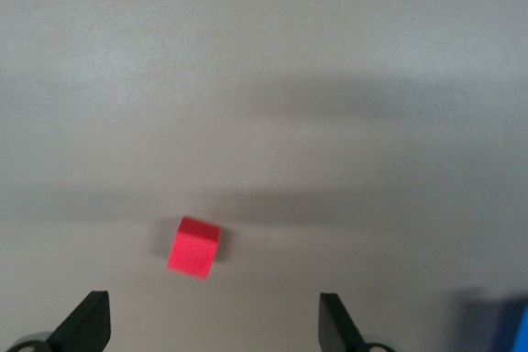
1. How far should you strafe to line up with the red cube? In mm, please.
Left: 24 mm.
